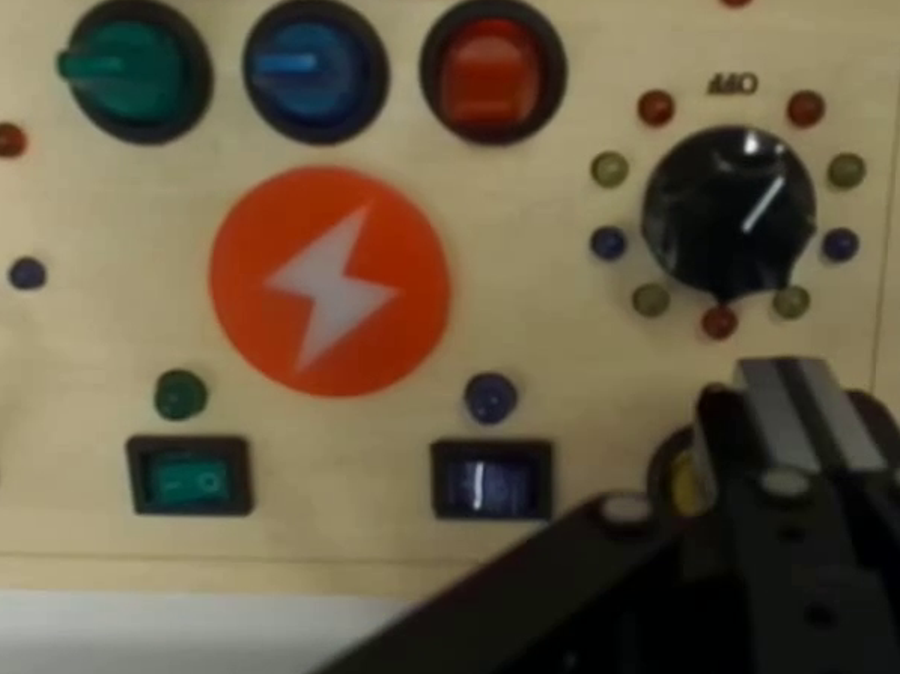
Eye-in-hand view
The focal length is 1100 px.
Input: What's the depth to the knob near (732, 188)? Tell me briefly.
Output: 15.8 cm or so.
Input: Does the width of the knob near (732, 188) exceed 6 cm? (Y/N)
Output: N
